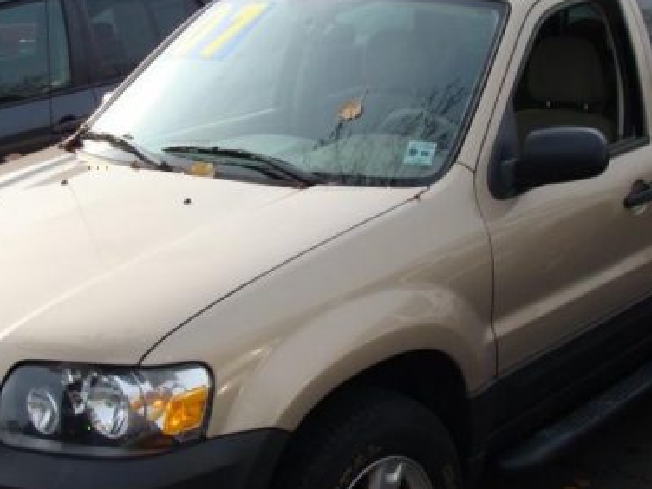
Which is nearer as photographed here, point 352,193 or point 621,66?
point 352,193

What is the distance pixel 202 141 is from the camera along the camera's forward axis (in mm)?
3807

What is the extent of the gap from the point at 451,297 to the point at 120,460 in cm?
108

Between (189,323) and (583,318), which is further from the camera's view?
(583,318)

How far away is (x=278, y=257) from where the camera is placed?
2.93 meters

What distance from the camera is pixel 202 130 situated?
3869mm

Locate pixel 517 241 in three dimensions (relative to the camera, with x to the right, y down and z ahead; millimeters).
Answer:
(572, -8, 3467)

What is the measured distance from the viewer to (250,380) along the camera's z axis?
2.69 meters

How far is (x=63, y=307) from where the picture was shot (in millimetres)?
2767

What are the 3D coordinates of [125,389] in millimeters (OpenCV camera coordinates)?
(-457, 330, 2625)

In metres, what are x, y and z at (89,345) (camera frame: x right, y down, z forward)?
(-0.55, 0.23, 2.65)

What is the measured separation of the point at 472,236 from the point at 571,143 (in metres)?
0.41

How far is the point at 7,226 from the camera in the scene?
3.33m

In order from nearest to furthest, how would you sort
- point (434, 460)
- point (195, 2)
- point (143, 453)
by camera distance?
point (143, 453), point (434, 460), point (195, 2)

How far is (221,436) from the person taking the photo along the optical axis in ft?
8.63

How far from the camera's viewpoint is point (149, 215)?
3.27 m

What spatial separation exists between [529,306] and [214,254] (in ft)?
3.58

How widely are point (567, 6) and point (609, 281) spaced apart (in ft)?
3.11

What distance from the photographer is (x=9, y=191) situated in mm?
3702

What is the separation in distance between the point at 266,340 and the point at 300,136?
1.10 m

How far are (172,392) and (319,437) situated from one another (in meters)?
0.43

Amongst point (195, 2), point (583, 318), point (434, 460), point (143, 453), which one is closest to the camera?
point (143, 453)
